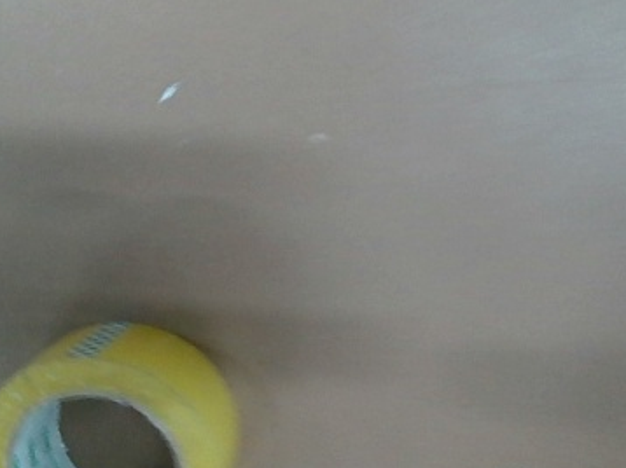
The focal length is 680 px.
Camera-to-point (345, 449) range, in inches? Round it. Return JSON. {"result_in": 13}
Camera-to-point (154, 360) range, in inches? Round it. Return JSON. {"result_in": 11}
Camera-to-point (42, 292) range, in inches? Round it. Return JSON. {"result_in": 13}
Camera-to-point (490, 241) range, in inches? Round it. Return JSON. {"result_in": 12}
